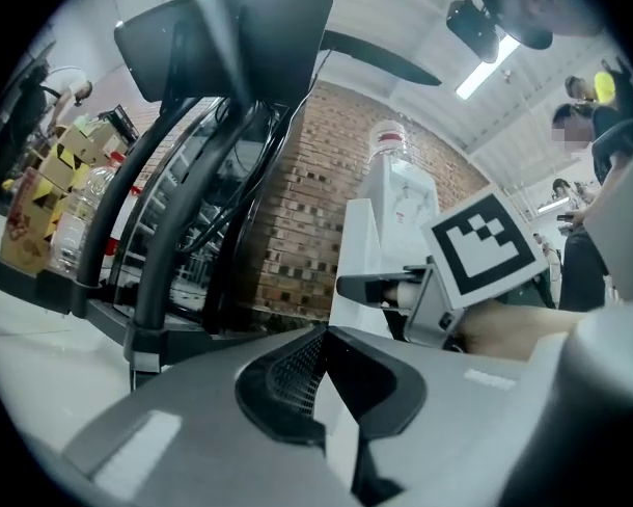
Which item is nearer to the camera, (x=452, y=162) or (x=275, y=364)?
(x=275, y=364)

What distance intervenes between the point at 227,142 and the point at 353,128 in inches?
50.25

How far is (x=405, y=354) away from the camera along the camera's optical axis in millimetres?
63

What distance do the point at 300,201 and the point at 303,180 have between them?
0.14 m

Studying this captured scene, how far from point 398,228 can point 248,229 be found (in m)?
0.48

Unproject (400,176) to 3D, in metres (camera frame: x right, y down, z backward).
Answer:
(0.325, -0.305, -0.532)

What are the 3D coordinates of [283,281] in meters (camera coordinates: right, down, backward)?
(-0.157, 0.132, -0.740)

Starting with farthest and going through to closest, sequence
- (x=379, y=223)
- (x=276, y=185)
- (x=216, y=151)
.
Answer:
(x=276, y=185), (x=379, y=223), (x=216, y=151)

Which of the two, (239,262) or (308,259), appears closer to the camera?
(239,262)

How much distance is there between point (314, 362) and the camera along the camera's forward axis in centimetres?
9.4

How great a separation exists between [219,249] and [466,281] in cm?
40.3

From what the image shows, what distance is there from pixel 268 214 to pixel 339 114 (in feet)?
4.08

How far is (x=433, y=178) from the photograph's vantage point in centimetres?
119.7

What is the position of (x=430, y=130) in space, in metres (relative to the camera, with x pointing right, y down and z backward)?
(1.484, -1.641, -1.462)

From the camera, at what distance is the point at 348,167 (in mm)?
969

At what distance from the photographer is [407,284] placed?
12.0 cm

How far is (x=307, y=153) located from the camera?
924mm

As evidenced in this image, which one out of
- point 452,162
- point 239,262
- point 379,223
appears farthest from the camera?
point 452,162

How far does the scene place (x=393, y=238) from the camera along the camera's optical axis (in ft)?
1.50

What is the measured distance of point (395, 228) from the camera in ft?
1.67

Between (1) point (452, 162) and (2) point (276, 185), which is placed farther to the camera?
(1) point (452, 162)

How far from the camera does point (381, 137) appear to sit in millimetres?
698

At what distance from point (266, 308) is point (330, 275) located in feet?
1.16
